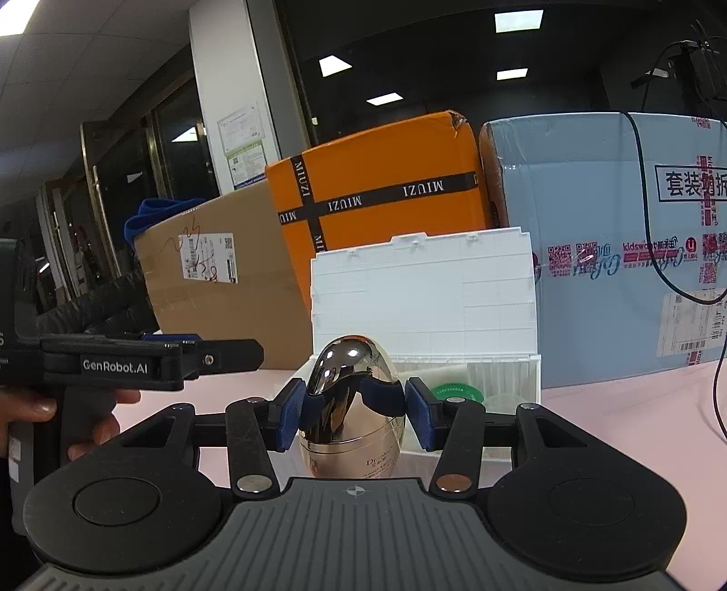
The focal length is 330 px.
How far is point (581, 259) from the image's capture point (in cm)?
26.8

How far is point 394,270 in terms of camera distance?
0.972ft

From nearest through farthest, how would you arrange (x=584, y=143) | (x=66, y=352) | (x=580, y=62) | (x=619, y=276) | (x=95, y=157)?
(x=66, y=352) < (x=584, y=143) < (x=619, y=276) < (x=95, y=157) < (x=580, y=62)

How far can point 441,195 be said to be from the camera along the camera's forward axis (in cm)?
26.8

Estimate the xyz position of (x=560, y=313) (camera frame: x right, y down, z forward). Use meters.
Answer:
(0.207, 0.010, 0.292)

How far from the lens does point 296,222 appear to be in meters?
0.348

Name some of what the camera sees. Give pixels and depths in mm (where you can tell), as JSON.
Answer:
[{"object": "blue carton", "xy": [613, 255], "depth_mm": 254}, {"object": "green cap", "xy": [455, 393]}, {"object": "white storage box", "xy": [422, 291], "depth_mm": 283}, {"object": "egg-shaped jar", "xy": [352, 399], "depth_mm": 123}]

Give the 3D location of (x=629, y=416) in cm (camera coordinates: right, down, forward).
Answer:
(27.0, 11.0, 23.5)

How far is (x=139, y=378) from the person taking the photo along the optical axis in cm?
12.0

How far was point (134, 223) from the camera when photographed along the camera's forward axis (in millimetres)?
530

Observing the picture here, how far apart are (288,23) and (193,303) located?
2.324 meters

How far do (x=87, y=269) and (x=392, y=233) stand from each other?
4752 millimetres

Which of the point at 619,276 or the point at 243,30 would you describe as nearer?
the point at 619,276

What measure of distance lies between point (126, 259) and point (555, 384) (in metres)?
3.456

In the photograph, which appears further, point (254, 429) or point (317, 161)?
point (317, 161)

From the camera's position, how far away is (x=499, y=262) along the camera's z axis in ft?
0.823

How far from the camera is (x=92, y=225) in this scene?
320.3 centimetres

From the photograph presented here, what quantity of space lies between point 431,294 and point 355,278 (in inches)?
2.94
